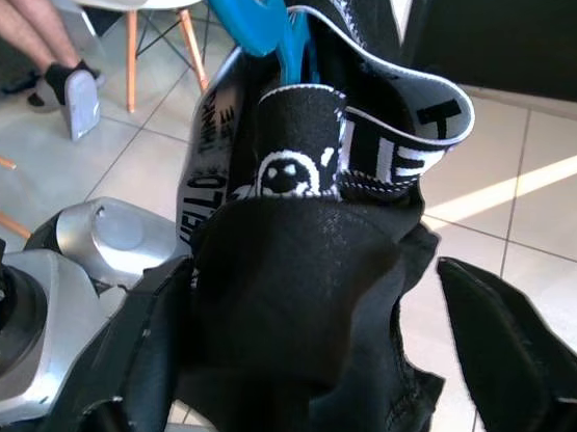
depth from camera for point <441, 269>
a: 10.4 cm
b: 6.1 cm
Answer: a
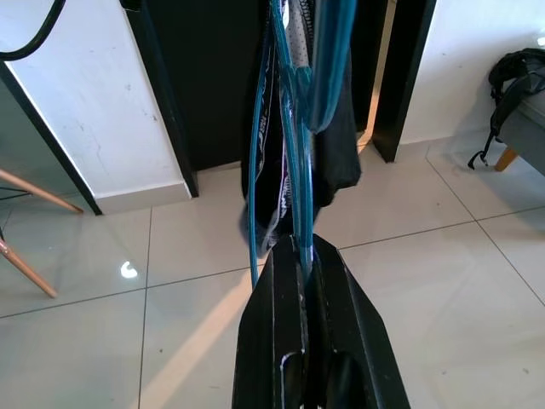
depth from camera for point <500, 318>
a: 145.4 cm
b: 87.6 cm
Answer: b
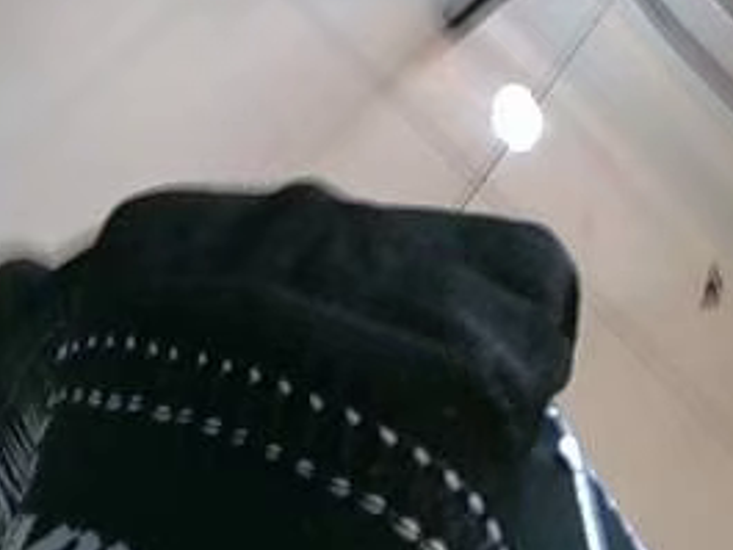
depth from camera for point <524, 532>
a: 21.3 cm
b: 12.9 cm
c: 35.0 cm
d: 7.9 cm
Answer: d
